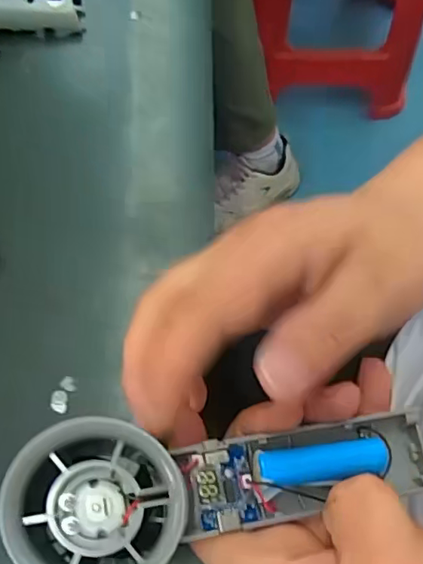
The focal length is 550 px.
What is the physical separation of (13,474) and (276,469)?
8.9cm

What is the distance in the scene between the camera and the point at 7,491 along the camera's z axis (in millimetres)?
155

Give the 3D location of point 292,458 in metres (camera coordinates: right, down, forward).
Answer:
(0.030, 0.065, 0.194)

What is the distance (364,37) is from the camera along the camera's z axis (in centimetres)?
167.0

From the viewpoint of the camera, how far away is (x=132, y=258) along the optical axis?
0.318 metres

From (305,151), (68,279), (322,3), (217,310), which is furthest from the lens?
(322,3)

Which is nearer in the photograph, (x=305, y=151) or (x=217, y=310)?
(x=217, y=310)

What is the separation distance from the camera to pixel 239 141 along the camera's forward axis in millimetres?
1152

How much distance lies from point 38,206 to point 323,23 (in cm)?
147.7

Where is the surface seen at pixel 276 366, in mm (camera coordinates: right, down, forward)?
(21, 28, 178)

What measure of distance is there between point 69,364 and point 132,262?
0.067m

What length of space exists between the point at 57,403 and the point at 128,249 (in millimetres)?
96

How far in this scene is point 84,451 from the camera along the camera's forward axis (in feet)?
0.568

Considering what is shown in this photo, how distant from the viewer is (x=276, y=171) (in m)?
1.214

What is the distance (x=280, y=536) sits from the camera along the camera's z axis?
7.15 inches

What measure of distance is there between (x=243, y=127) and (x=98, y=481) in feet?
3.301

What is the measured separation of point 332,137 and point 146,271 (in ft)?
3.720

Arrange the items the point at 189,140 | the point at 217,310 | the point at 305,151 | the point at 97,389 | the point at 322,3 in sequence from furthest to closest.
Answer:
the point at 322,3 → the point at 305,151 → the point at 189,140 → the point at 97,389 → the point at 217,310

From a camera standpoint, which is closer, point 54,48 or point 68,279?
point 68,279

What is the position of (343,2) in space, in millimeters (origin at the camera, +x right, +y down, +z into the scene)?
(334, -670, 1608)

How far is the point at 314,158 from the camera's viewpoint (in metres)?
1.345

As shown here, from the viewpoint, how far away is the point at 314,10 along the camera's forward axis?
5.280 ft

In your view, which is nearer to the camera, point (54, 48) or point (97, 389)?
point (97, 389)
